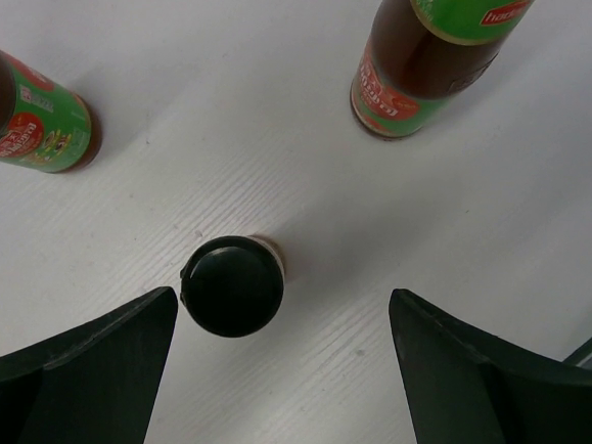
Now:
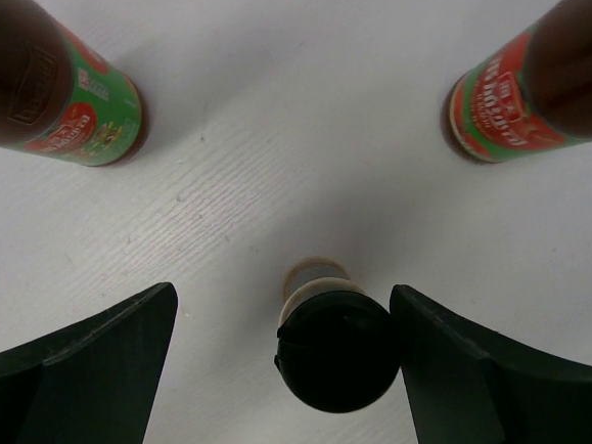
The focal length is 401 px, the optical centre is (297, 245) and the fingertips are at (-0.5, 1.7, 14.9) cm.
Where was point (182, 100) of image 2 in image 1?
[127, 112]
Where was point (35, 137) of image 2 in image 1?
out of view
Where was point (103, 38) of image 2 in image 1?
[59, 67]
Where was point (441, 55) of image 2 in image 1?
[344, 53]
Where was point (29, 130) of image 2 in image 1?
out of view
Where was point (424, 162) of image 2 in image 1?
[339, 143]
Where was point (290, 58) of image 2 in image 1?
[216, 67]
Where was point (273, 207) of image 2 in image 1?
[212, 195]
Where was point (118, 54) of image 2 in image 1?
[71, 79]
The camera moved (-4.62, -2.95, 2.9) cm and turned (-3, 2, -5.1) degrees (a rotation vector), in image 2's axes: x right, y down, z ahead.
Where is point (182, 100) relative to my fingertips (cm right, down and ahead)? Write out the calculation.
In image 1: (127, 112)
Lens distortion: small
With the camera's turn undone = (127, 112) rotated by (3, -2, 5.1) degrees = (121, 70)
Disparity in x = 121 - 182 = -61 px
Pixels from centre = 121 - 297 = -176 px
Depth = (focal length × move right - pixels from centre × move ahead) / disparity = (401 × (-4.62) - (-176) × 2.9) / (-61) = (-1852.62 - (-510.4)) / (-61) = -1342.22 / (-61) = 22.0 cm
Right of the camera = (x - centre x) × depth / focal length = (182 - 297) × 22.0 / 401 = -6.3 cm
Down from the camera = (y - centre y) × depth / focal length = (100 - 245) × 22.0 / 401 = -8.0 cm
From the fingertips = (right, down, depth) - fingertips = (-6.3, -8.0, 22.0) - (-0.5, 1.7, 14.9) = (-5.8, -9.7, 7.1) cm
Between the fingers? no
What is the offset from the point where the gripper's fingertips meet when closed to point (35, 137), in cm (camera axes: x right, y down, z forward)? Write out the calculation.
In image 1: out of view, so can't triangulate
Estimated depth ≈ 13.6 cm
Right of the camera = (x - centre x) × depth / focal length = (35 - 297) × 13.6 / 401 = -8.9 cm
Down from the camera = (y - centre y) × depth / focal length = (137 - 245) × 13.6 / 401 = -3.7 cm
From the fingertips = (right, down, depth) - fingertips = (-8.9, -3.7, 13.6) - (-0.5, 1.7, 14.9) = (-8.4, -5.4, -1.3) cm
Between the fingers? no
